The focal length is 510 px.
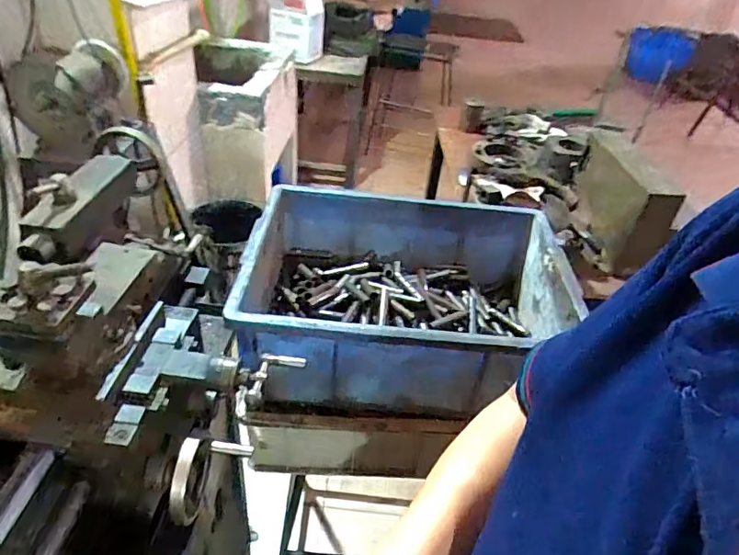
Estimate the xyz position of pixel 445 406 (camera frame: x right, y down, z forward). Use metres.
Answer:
(0.109, 0.186, 0.740)

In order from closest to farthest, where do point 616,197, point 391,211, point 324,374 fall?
point 324,374 < point 391,211 < point 616,197

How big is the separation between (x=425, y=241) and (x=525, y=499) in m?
0.696

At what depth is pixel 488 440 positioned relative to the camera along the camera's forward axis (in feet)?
1.253

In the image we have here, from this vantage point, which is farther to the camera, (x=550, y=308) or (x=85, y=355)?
(x=550, y=308)

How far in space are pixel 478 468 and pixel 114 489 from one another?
0.395m

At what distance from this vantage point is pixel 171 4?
153.0 centimetres

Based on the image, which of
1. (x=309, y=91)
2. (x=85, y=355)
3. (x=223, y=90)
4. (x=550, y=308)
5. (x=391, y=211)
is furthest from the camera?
(x=309, y=91)

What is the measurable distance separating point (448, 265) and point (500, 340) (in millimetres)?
337

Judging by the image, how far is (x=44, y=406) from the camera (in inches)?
19.80

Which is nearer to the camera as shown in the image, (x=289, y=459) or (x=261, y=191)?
(x=289, y=459)

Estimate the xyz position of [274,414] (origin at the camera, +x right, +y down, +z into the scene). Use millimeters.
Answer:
(-140, 202, 754)

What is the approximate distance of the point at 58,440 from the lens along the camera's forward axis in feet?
1.629

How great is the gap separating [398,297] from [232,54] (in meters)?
1.819

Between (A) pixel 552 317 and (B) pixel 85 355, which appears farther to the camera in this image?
(A) pixel 552 317

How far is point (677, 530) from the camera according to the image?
17.5 cm

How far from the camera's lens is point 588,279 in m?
1.144

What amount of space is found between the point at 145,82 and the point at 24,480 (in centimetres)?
103.7

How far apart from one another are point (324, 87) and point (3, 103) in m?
1.651

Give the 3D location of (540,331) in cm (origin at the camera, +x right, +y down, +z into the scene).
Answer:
(26.8, 8.4, 80.5)

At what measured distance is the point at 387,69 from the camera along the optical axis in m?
2.700

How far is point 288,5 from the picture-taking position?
2.130m

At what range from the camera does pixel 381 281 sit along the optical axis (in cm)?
88.3
